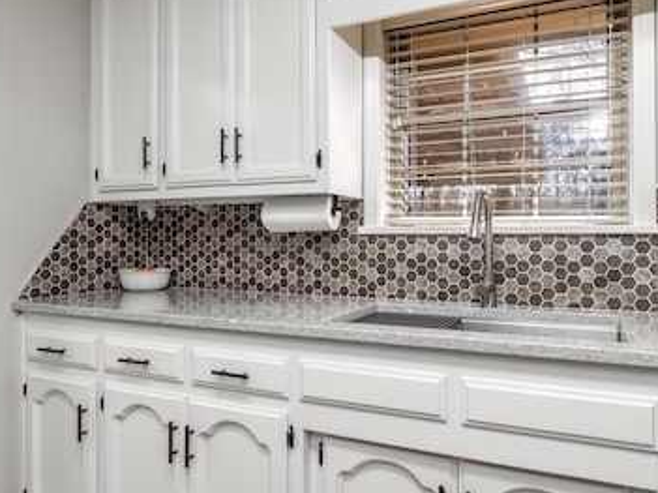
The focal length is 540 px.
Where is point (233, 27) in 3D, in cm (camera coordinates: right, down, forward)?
(-36, -84, 205)

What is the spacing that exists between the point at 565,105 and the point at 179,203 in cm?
175

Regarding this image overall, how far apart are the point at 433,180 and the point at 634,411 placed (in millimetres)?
1172

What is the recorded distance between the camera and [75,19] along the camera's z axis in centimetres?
240

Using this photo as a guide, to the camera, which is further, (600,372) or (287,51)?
(287,51)

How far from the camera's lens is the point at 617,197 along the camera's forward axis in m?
1.77

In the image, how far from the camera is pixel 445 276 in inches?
78.2

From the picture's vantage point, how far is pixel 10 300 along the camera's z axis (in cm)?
219

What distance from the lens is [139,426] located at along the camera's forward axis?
1886 mm

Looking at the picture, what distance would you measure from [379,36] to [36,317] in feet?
5.71

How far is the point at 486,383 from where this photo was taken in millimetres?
1311

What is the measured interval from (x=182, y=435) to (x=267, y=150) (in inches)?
40.1

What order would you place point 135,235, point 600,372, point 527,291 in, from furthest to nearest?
point 135,235 → point 527,291 → point 600,372

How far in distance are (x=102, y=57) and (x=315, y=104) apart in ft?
3.66

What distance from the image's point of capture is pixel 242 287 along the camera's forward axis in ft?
8.04

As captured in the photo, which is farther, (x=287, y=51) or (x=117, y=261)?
(x=117, y=261)

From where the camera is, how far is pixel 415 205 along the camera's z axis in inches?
84.4

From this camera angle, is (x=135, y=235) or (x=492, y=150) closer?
(x=492, y=150)

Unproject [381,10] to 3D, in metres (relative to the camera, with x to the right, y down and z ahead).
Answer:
(0.18, -0.78, 1.75)

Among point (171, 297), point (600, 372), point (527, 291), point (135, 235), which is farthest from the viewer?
point (135, 235)

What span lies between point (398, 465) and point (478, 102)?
134 centimetres

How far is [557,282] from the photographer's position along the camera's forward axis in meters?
1.79

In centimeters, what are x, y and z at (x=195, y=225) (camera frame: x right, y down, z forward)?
(-62, -10, 259)
